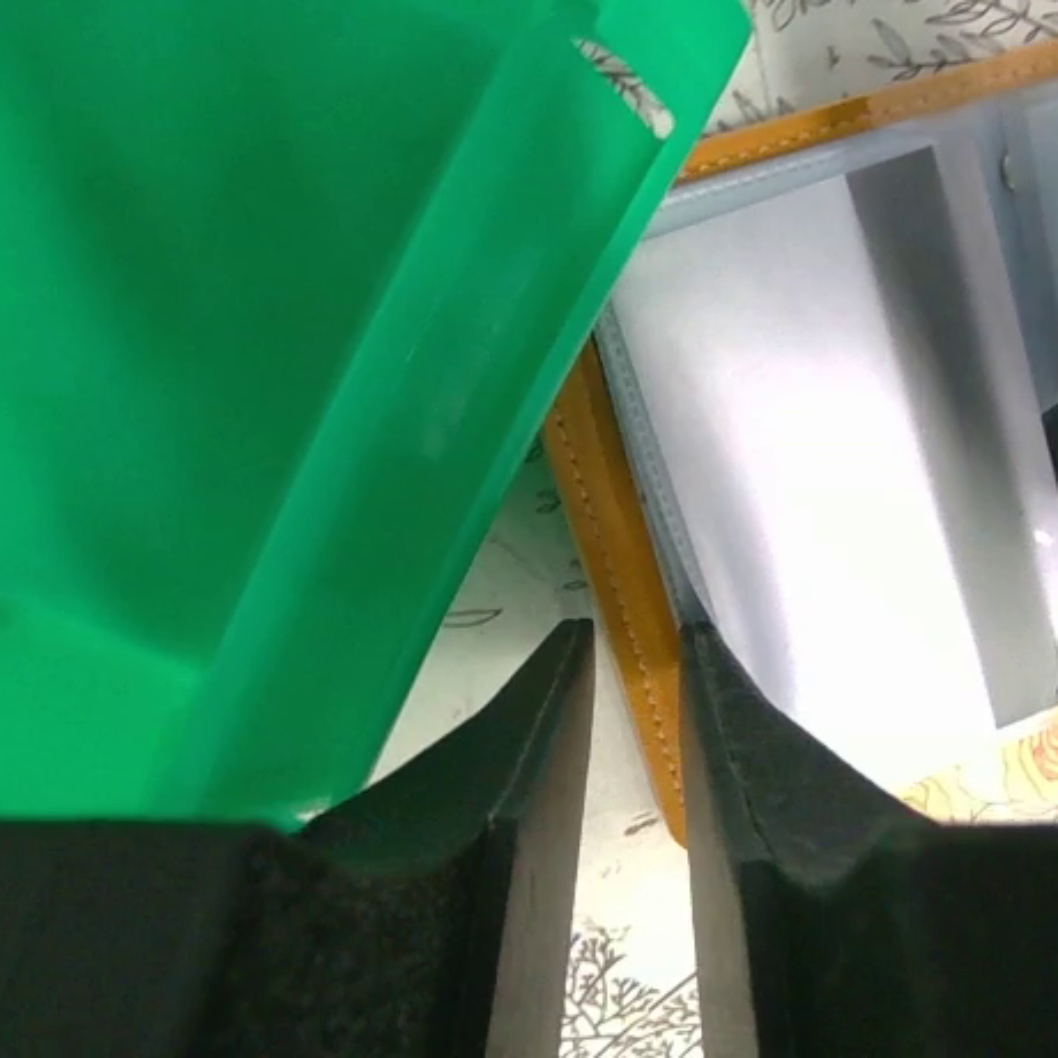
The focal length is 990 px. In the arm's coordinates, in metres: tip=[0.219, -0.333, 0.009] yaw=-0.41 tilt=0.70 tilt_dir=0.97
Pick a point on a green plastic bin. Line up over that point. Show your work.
Green plastic bin: pixel (162, 228)
Spot straight below the gripper: (634, 635)
Error right in the image ≈ -0.064 m
Error up in the image ≈ 0.059 m
Image right, in the arm's axes = (cos(yaw), sin(yaw)) = (cos(-0.41), sin(-0.41)) = (0.917, -0.399)
Image up, in the arm's axes = (-sin(yaw), cos(yaw)) = (0.399, 0.917)
Move = error right * image right + error up * image up = -0.064 * (0.917, -0.399) + 0.059 * (0.399, 0.917) = (-0.035, 0.080) m
Target = tip + move = (0.219, -0.333) + (-0.035, 0.080) = (0.184, -0.253) m
Distance to move = sqrt((-0.035)^2 + 0.080^2) = 0.087 m
Lined up to begin with (within 0.02 m)? 0.087 >= 0.02, so no
